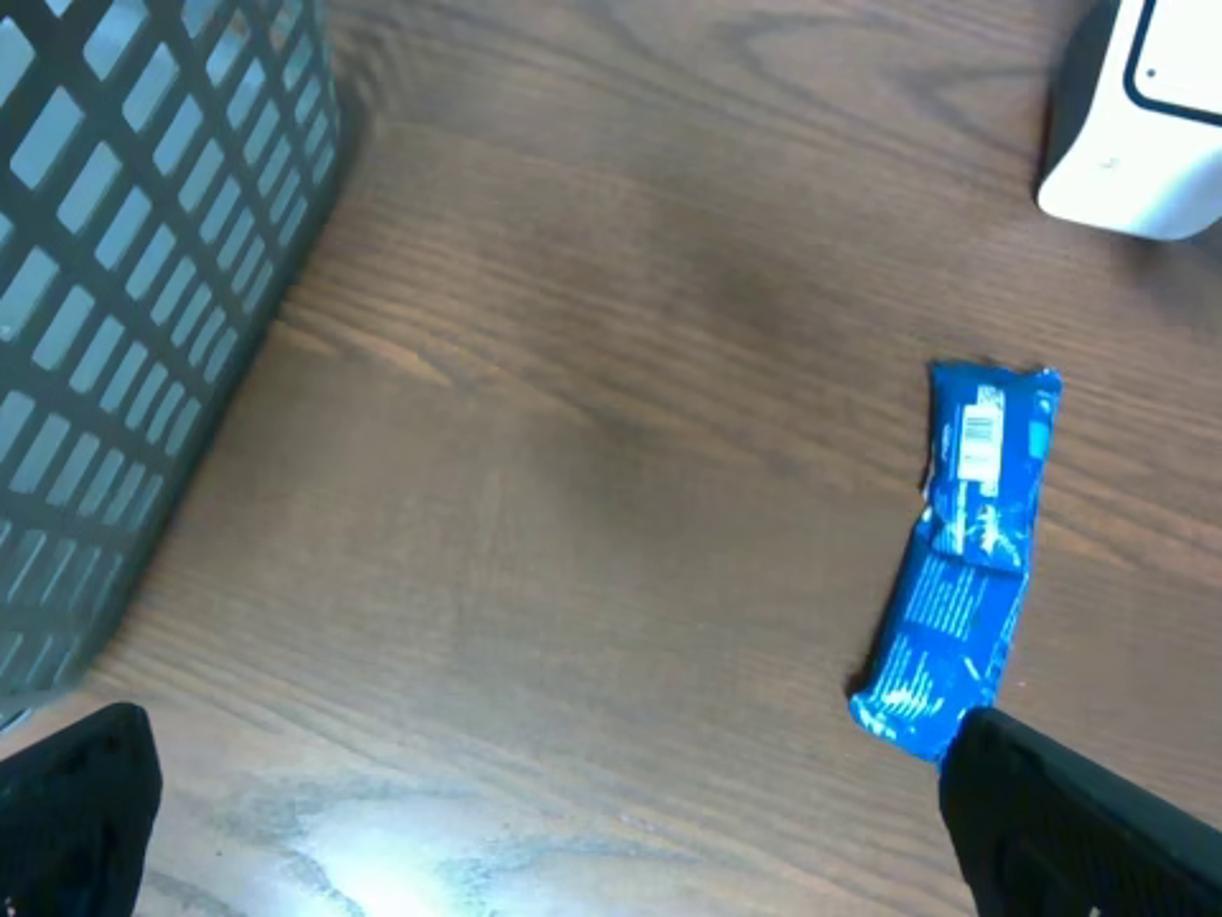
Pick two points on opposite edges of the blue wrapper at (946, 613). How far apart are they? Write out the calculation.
Physical span: about 19.0 cm
Edges: (912, 753), (1006, 369)
Span in the image = sqrt((1006 - 912)^2 + (753 - 369)^2) = 395 px
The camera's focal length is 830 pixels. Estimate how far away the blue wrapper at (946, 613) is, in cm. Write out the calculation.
Depth = focal length * physical span / span in the image = 830 * 19.0 / 395 = 39.9 cm
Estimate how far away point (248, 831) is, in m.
0.37
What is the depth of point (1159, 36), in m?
0.39
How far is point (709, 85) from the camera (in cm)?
47.0
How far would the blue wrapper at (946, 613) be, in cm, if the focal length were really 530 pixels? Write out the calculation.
Depth = focal length * physical span / span in the image = 530 * 19.0 / 395 = 25.5 cm
